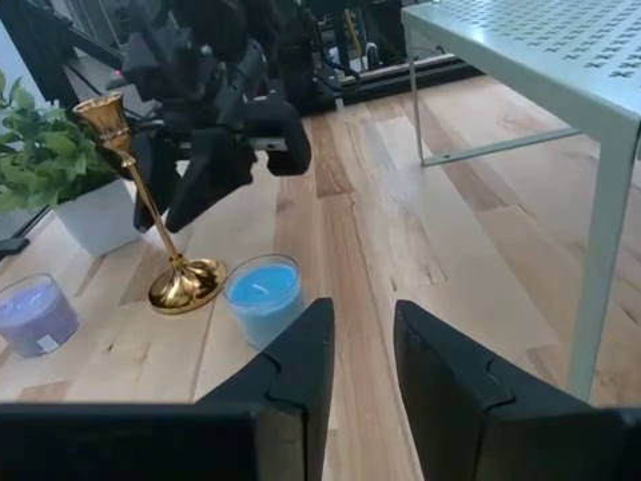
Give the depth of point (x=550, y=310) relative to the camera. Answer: 27 cm
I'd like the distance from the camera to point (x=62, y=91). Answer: 66 cm
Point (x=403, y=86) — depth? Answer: 69 cm
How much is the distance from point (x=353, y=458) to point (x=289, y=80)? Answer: 58 cm
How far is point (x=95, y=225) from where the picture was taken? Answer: 42 cm
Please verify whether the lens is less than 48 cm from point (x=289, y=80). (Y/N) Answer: N
